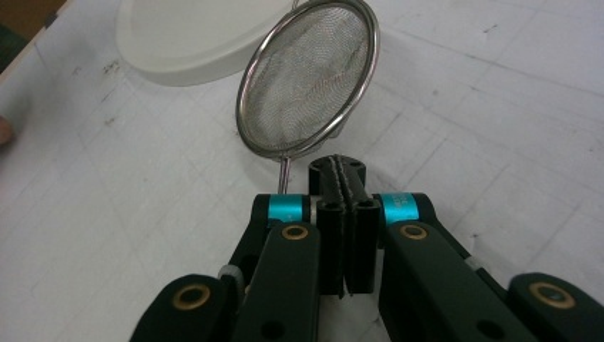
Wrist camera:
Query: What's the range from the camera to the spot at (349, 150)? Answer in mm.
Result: 118 millimeters
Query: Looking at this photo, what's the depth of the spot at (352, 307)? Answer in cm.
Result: 9.6 centimeters
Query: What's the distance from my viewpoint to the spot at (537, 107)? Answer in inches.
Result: 3.8 inches
